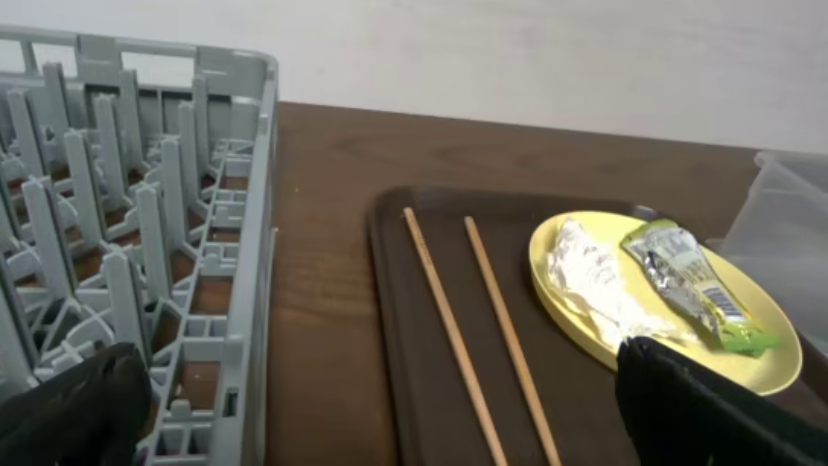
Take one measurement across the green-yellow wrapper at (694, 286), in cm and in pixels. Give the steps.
Physical size: about 12.2 cm
Edges: (644, 225), (749, 354)
Apparent size = sqrt((749 - 644)^2 + (354 - 225)^2) = 166 px
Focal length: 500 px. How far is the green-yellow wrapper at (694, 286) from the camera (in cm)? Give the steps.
Depth = focal length * physical size / apparent size = 500 * 12.2 / 166 = 36.7 cm
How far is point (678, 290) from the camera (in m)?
0.362
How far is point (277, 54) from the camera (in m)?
0.571
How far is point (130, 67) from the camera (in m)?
0.455
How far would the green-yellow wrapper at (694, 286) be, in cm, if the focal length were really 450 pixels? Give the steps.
Depth = focal length * physical size / apparent size = 450 * 12.2 / 166 = 33.1 cm
